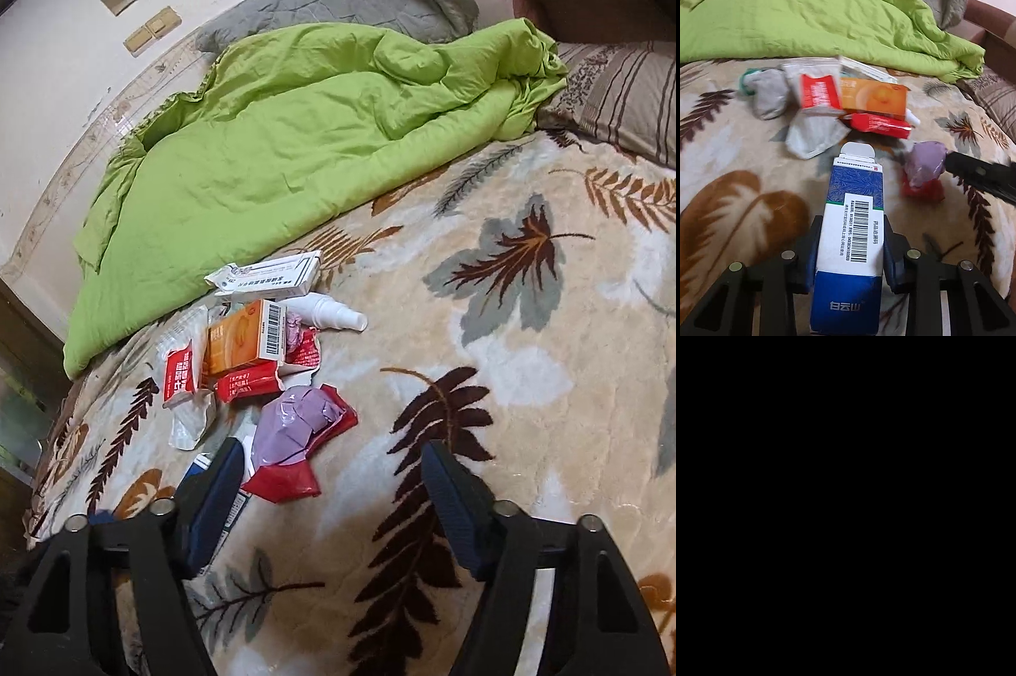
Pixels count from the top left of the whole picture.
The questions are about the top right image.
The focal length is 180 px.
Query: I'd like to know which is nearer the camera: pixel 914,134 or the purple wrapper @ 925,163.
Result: The purple wrapper @ 925,163.
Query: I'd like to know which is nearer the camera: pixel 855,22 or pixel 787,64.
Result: Pixel 787,64.
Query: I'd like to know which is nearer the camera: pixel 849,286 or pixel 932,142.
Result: Pixel 849,286.
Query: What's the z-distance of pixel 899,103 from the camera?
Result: ~19.6 cm.
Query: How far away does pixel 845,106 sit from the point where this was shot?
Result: ~20.0 cm.
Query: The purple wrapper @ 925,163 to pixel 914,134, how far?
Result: ~9.8 cm.
